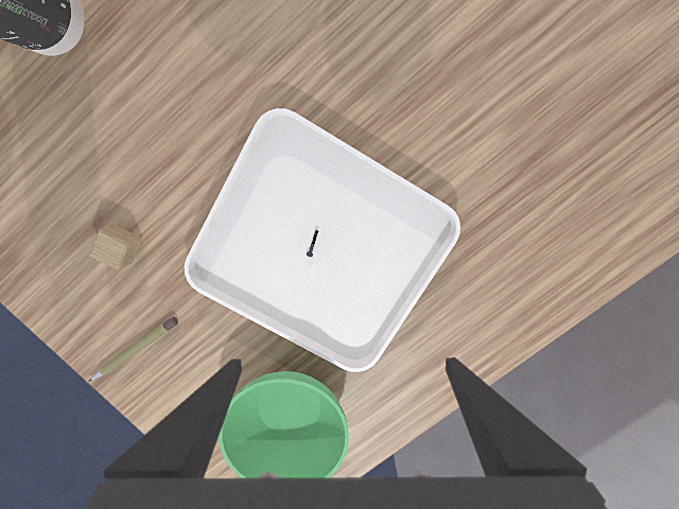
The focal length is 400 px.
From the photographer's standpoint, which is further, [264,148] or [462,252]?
[462,252]

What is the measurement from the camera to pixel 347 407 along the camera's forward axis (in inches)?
14.21

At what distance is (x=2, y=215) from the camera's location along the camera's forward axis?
32.0cm

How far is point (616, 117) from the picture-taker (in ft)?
1.002

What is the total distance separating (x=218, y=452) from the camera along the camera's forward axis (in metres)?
0.371

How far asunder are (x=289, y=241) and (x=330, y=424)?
0.165 meters

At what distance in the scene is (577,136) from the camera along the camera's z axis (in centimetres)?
30.9

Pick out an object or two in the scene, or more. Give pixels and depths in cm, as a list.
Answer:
- bolt (312, 244): 32.0 cm
- cube (115, 247): 30.2 cm
- tray (351, 249): 32.5 cm
- bowl (284, 428): 36.1 cm
- pen (136, 347): 33.8 cm

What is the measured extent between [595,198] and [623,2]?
14.1 cm

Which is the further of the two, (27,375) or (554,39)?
(27,375)

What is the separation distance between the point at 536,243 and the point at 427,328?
0.374 ft

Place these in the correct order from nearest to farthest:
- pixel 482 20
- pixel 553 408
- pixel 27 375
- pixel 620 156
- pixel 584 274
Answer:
1. pixel 482 20
2. pixel 620 156
3. pixel 584 274
4. pixel 553 408
5. pixel 27 375

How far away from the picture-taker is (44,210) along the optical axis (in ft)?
1.049

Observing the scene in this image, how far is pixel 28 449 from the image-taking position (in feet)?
3.836

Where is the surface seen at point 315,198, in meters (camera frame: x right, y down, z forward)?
(-0.019, -0.044, 0.315)

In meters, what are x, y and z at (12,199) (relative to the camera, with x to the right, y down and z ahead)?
(-0.261, -0.044, 0.318)

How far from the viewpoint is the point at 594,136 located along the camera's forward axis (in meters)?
0.309

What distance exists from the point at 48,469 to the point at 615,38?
5.267 ft
